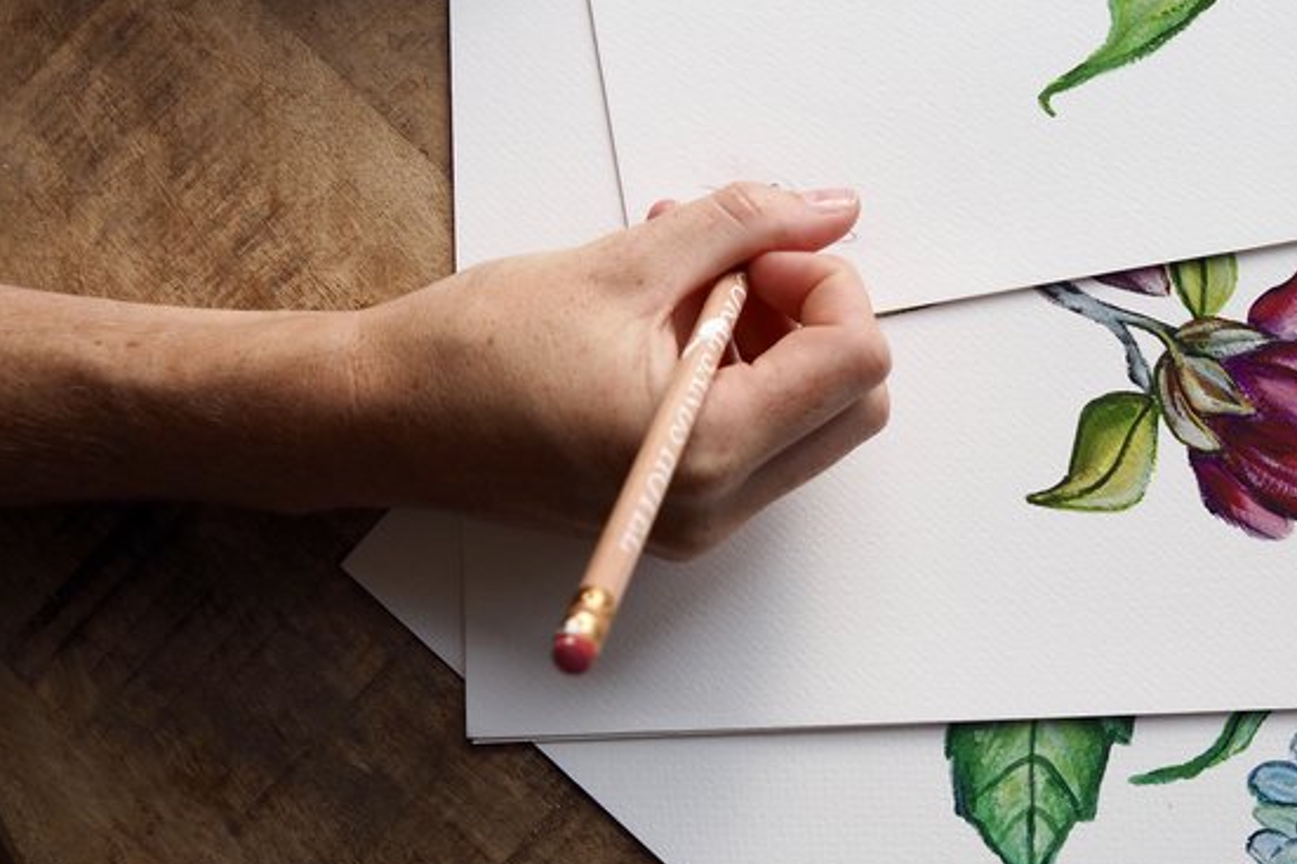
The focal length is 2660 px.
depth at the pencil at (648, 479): 486 mm
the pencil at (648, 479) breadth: 8 mm
